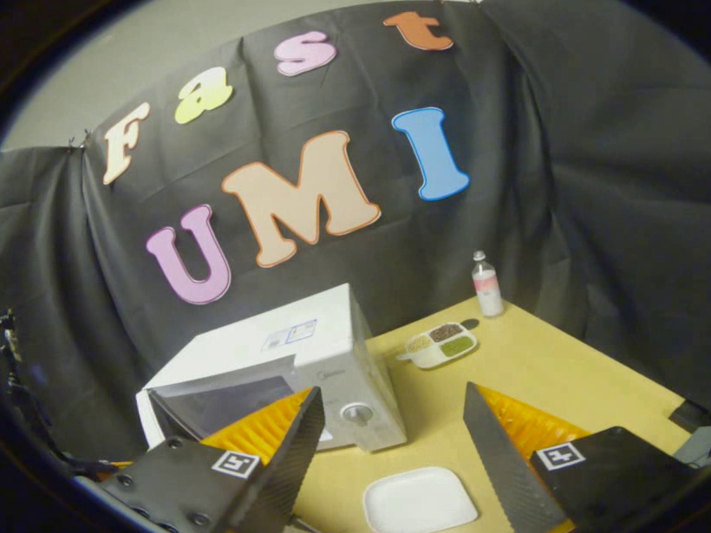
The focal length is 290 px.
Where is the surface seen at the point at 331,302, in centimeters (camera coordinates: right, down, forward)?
(-4.2, 7.0, 47.8)

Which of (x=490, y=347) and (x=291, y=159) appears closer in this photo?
(x=490, y=347)

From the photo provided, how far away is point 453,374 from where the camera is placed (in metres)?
0.499

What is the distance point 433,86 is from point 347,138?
0.321 metres

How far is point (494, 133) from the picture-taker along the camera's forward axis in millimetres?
638

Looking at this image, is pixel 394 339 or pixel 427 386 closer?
pixel 427 386

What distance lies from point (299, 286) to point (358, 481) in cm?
56.1

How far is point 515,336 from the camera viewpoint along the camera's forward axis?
52.0 cm

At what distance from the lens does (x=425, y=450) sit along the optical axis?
33.8 centimetres

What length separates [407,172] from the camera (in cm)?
67.9

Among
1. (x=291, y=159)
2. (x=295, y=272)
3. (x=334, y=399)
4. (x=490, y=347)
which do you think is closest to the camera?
(x=334, y=399)

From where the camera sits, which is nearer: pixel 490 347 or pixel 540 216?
pixel 490 347

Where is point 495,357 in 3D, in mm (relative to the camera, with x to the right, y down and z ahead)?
(286, 214, 488)

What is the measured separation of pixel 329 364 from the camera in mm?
307

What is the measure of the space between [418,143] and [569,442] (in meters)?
0.754

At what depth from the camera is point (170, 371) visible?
386 millimetres

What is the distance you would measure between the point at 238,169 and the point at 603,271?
3.701 ft

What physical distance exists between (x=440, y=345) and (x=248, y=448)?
23.37 inches

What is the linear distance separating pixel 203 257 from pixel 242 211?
0.197 meters

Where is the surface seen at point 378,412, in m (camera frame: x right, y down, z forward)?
(0.026, 0.225, 0.327)

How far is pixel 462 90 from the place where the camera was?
0.614 m

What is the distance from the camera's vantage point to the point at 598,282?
62.8 centimetres

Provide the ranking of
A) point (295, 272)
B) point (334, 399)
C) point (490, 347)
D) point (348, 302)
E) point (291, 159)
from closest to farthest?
point (334, 399)
point (348, 302)
point (490, 347)
point (291, 159)
point (295, 272)
